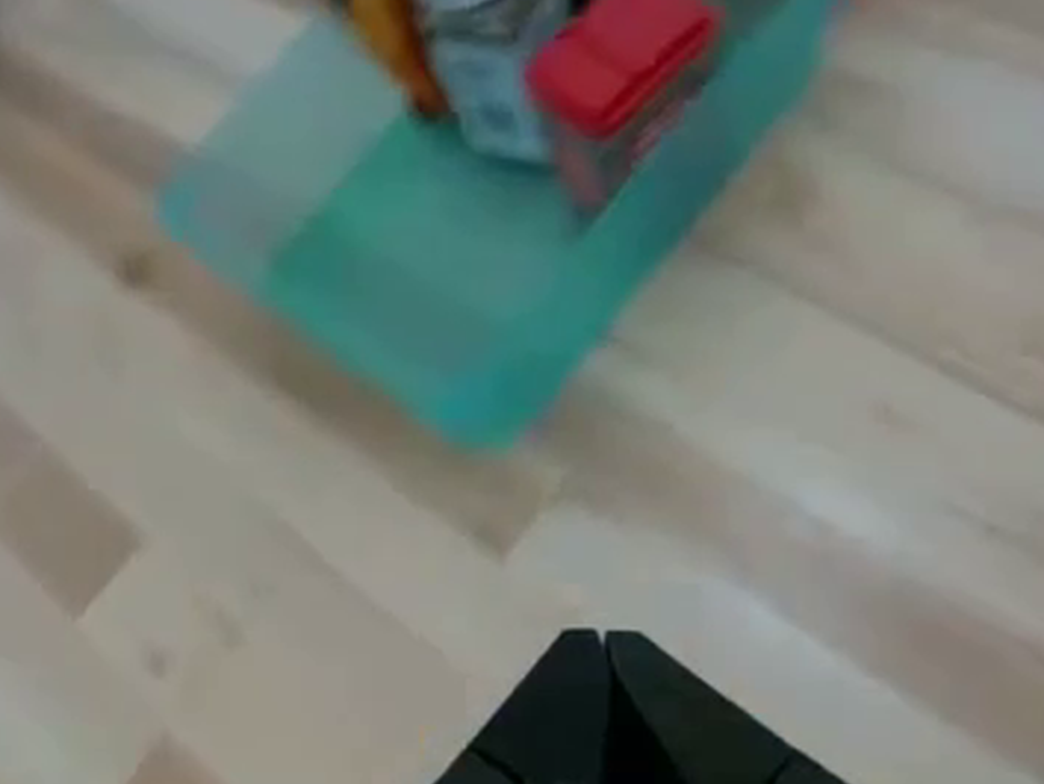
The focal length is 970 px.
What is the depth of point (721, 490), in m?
0.37
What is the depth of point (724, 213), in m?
0.41
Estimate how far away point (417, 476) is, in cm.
40.7
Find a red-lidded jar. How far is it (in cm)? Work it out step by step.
Pixel: (614, 78)
Edges: (560, 36), (669, 127)
Size in pixels = √((669 − 560)² + (127 − 36)²) = 142 px
True size ≈ 5.2 cm
Depth = focal length × true size / size in pixels = 970 × 5.2 / 142 = 35.5 cm
